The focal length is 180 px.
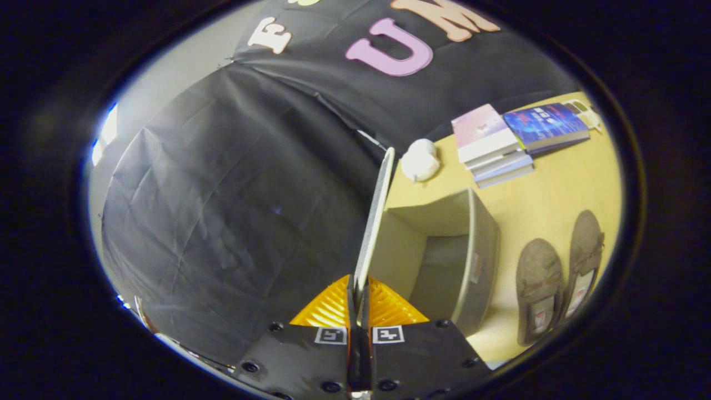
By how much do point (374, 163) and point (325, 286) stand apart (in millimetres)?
708

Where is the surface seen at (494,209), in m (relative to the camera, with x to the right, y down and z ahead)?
(0.304, 0.005, 0.331)

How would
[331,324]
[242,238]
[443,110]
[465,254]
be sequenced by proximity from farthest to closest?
[443,110] → [242,238] → [465,254] → [331,324]

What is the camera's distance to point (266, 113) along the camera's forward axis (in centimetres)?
63.7

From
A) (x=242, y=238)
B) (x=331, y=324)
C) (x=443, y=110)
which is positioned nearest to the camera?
(x=331, y=324)

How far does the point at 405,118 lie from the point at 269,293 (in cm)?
102.9

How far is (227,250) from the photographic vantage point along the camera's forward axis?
0.507 metres

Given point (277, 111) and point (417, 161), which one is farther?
point (277, 111)

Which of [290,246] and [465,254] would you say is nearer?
[465,254]

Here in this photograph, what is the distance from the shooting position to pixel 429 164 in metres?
0.528

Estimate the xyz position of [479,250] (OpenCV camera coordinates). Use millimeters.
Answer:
(159, 66, 198)

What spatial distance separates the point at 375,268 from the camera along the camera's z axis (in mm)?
337

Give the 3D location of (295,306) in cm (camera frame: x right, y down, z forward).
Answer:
(-25.5, 45.4, 59.0)

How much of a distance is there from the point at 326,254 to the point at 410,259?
0.395 m

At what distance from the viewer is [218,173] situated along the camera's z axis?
20.75 inches

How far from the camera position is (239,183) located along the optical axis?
0.567 m

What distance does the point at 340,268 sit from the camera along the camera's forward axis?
28.13 inches

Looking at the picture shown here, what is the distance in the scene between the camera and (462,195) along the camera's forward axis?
0.804 feet

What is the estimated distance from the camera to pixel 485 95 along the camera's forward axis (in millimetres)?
450

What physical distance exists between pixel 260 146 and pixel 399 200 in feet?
2.008

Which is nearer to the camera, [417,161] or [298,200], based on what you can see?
[417,161]

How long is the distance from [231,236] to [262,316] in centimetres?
38.2
